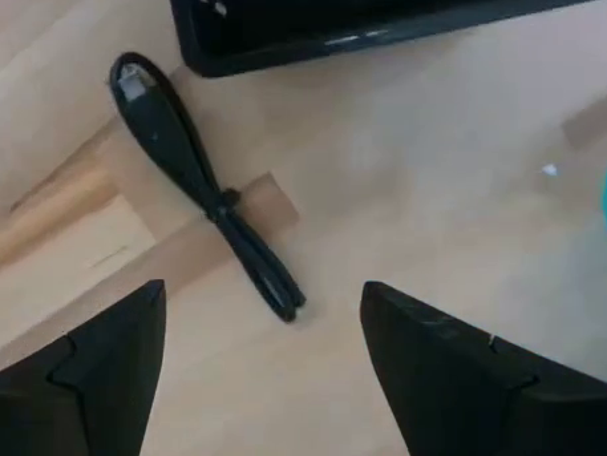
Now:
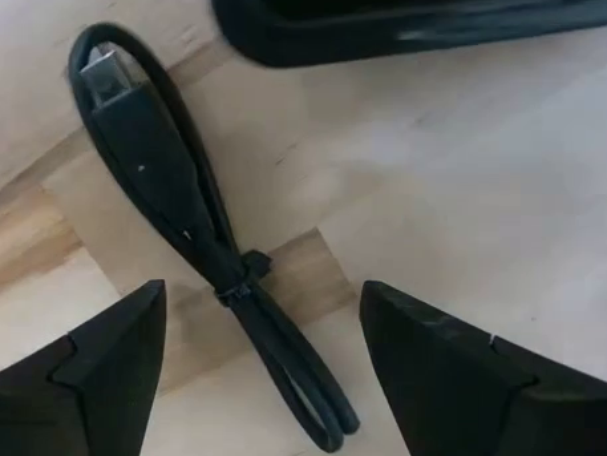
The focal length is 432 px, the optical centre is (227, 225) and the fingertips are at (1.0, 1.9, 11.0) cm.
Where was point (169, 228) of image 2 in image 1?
[174, 176]
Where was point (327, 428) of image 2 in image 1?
[285, 306]
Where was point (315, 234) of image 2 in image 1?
[269, 176]
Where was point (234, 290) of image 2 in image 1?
[218, 215]
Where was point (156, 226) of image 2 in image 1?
[166, 174]
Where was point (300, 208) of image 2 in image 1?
[258, 159]
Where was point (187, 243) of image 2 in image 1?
[187, 185]
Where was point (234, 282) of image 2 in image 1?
[218, 209]
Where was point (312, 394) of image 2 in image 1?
[277, 286]
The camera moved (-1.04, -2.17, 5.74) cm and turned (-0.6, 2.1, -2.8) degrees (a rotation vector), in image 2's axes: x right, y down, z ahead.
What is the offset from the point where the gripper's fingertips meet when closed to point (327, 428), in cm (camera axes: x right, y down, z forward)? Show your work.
Match in image 1: (285, 306)
Lens distortion: small
With the camera's turn undone = (285, 306) rotated by (0.6, -2.1, 2.8) degrees = (265, 303)
Shift in y = 303 - 428 = -125 px
Pixels from centre = 303 - 225 = 78 px
Depth = (focal length * move down - pixels from centre * move ahead) / shift = (432 * (-2.17) - 78 * 5.74) / (-125) = (-937.44 - 447.72) / (-125) = -1385.16 / (-125) = 11.1 cm
Right of the camera = (x - centre x) * depth / focal length = (327 - 227) * 11.1 / 432 = 2.6 cm
Down from the camera = (y - centre y) * depth / focal length = (428 - 225) * 11.1 / 432 = 5.2 cm
From the fingertips = (right, down, depth) - fingertips = (2.6, 5.2, 11.1) - (1.0, 1.9, 11.0) = (1.6, 3.3, 0.1) cm
Would closing now pinch that exact spot? no
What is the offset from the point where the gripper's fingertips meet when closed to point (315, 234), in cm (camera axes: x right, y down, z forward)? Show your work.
Match in image 1: (269, 176)
Lens distortion: small
With the camera's turn undone = (269, 176) rotated by (0.6, -2.1, 2.8) degrees = (256, 173)
Shift in y = 173 - 234 = -61 px
Pixels from centre = 173 - 225 = -52 px
Depth = (focal length * move down - pixels from centre * move ahead) / shift = (432 * (-2.17) - (-52) * 5.74) / (-61) = (-937.44 - (-298.48)) / (-61) = -638.96 / (-61) = 10.5 cm
Right of the camera = (x - centre x) * depth / focal length = (315 - 227) * 10.5 / 432 = 2.1 cm
Down from the camera = (y - centre y) * depth / focal length = (234 - 225) * 10.5 / 432 = 0.2 cm
From the fingertips = (right, down, depth) - fingertips = (2.1, 0.2, 10.5) - (1.0, 1.9, 11.0) = (1.1, -1.7, -0.5) cm
Would closing now pinch that exact spot? maybe
